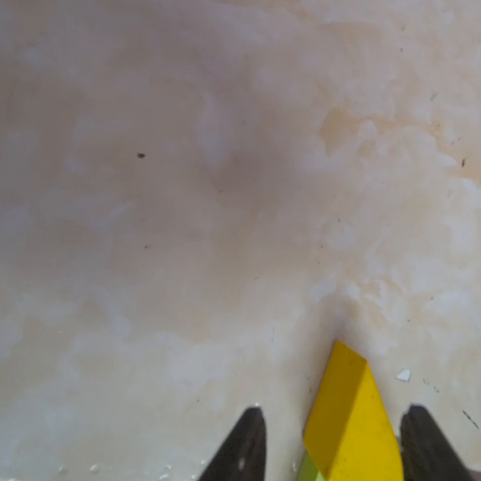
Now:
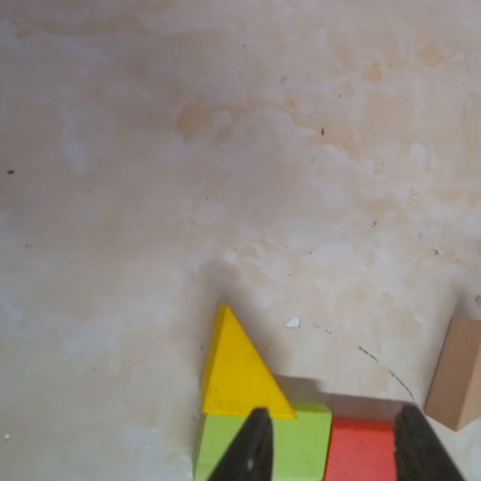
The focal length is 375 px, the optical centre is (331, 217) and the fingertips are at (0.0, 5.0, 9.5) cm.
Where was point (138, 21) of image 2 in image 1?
[298, 1]
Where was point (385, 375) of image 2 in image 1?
out of view
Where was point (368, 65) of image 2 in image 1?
out of view
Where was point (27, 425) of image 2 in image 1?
[119, 457]
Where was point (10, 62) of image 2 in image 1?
[157, 23]
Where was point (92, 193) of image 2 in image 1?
[223, 195]
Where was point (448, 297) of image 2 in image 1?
out of view
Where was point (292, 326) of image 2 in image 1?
[402, 379]
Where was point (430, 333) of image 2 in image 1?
out of view
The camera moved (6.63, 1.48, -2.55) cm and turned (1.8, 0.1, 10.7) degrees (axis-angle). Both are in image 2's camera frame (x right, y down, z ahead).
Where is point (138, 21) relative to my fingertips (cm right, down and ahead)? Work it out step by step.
In image 1: (298, 1)
Lens distortion: small
With the camera's turn undone = (298, 1) rotated by (-1.8, -0.1, -10.7) degrees = (260, 26)
Disparity in x = 260 - 138 = 122 px
Pixels from centre = 260 - 331 = -71 px
Depth = (focal length × move right - pixels from centre × move ahead) / disparity = (375 × 6.63 - (-71) × (-2.55)) / 122 = (2486.25 - 181.05) / 122 = 2305.2 / 122 = 18.9 cm
Right of the camera ≈ -9.8 cm
Down from the camera ≈ -9.3 cm
Offset = (right, down, depth) - fingertips = (-9.8, -9.3, 18.9) - (0.0, 5.0, 9.5) = (-9.8, -14.3, 9.4) cm
Would the fingertips close on that exact spot? no
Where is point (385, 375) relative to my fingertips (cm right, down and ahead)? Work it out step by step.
In image 1: out of view, so can't triangulate
Depth by eye ≈ 21.4 cm
Right of the camera ≈ 3.1 cm
Down from the camera ≈ 8.5 cm
Offset = (right, down, depth) - fingertips = (3.1, 8.5, 21.4) - (0.0, 5.0, 9.5) = (3.1, 3.5, 11.9) cm
Would the fingertips close on that exact spot? no
